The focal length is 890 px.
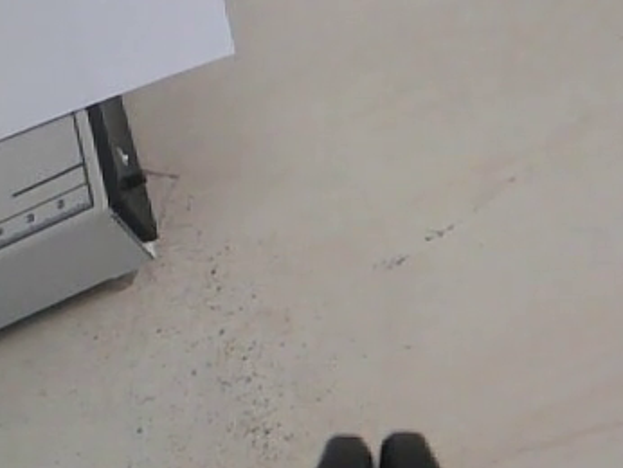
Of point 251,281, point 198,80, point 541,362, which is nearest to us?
point 541,362

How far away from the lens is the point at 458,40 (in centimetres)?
30.9

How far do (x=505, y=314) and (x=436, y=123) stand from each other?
75 mm

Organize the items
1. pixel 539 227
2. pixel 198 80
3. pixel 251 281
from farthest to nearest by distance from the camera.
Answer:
pixel 198 80 → pixel 251 281 → pixel 539 227

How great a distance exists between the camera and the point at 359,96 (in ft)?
1.018

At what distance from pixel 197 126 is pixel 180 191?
0.028 metres

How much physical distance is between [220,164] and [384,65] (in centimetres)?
6.7

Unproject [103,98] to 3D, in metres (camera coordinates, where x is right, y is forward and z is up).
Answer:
(-0.066, 0.293, 0.043)

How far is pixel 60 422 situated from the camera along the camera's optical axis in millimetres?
280

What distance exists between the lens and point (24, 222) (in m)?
0.275

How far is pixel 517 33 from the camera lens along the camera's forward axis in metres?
0.302

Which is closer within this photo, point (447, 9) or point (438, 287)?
point (438, 287)

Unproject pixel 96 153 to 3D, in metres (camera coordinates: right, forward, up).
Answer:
(-0.066, 0.281, 0.025)

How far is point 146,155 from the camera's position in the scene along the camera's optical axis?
0.327 m

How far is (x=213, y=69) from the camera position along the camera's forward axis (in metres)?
0.341

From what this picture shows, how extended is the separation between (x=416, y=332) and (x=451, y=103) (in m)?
0.084

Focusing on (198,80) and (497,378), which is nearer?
(497,378)

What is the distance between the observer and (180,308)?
287 millimetres

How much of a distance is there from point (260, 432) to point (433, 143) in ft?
0.355

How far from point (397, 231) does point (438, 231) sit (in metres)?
0.013

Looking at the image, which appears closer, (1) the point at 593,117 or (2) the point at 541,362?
(2) the point at 541,362

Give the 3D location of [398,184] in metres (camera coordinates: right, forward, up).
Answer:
(0.028, 0.285, 0.016)

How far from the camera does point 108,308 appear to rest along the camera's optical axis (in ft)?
0.974
